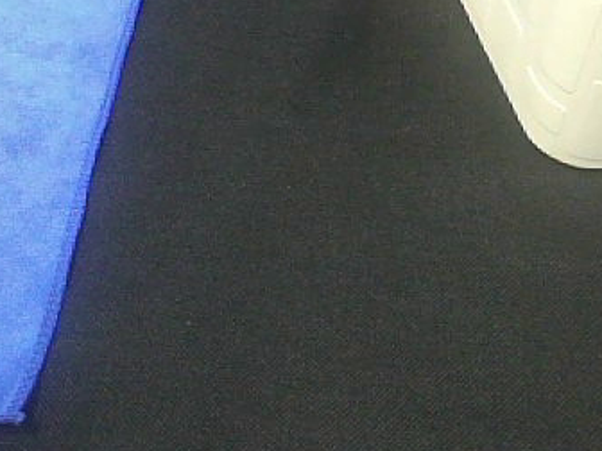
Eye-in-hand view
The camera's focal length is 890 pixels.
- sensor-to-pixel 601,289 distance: 40.9 cm
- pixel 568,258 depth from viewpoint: 41.8 cm
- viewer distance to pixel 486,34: 48.3 cm
